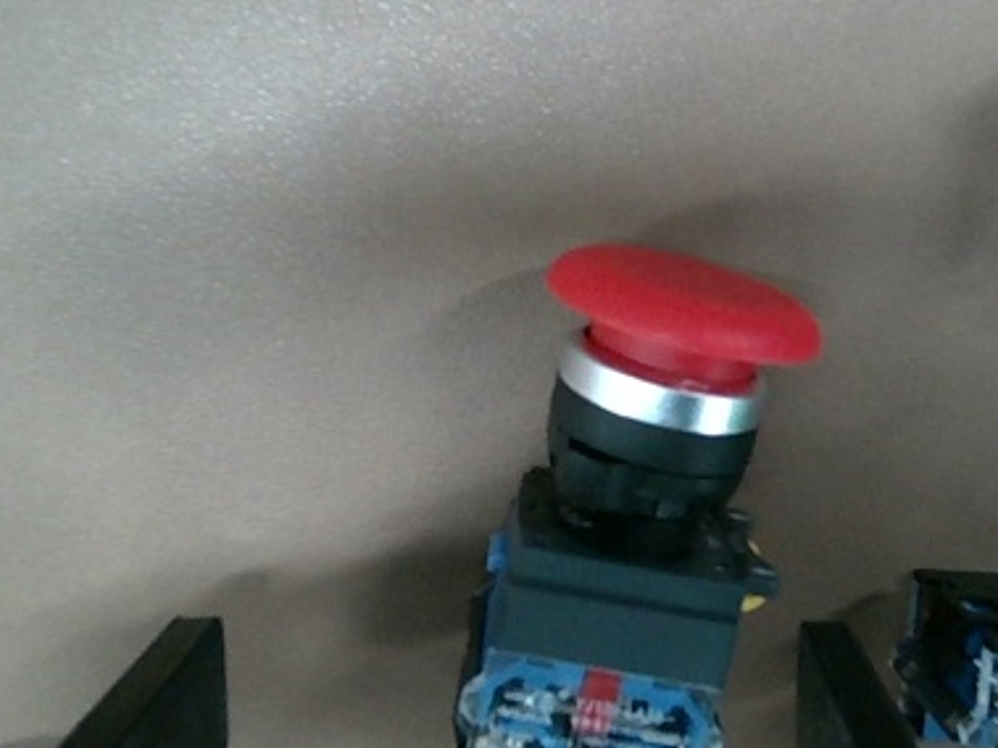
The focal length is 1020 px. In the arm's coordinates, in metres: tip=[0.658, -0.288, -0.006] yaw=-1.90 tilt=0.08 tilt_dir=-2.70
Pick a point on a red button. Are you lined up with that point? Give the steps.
Red button: at (635, 591)
Where the gripper would land: (512, 647)
Gap right in the picture ~ 0.018 m
Gap up in the picture ~ 0.022 m
Picture right, in the arm's axes = (cos(yaw), sin(yaw)) = (cos(-1.90), sin(-1.90)) = (-0.323, -0.946)
Picture up, in the arm's axes = (-sin(yaw), cos(yaw)) = (0.946, -0.323)
Move = gap right * picture right + gap up * picture up = 0.018 * (-0.323, -0.946) + 0.022 * (0.946, -0.323) = (0.015, -0.024) m
Target = tip + move = (0.658, -0.288) + (0.015, -0.024) = (0.673, -0.312) m
Length of the move = sqrt(0.015**2 + (-0.024)**2) = 0.028 m
Lined up (within 0.02 m)? 0.028 >= 0.02, so no
